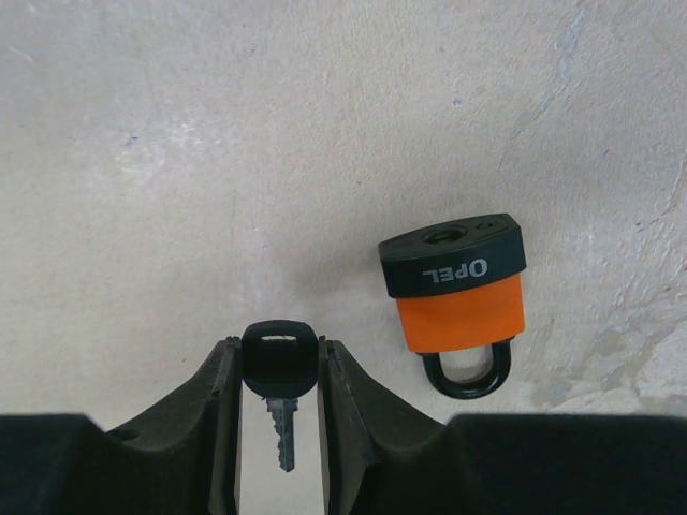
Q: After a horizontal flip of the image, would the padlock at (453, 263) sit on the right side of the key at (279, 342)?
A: No
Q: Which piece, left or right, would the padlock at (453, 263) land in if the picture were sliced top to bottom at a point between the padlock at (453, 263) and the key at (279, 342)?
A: Right
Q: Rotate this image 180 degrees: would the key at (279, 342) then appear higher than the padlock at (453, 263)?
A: Yes
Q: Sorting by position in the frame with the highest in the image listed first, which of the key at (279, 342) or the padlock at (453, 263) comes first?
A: The padlock
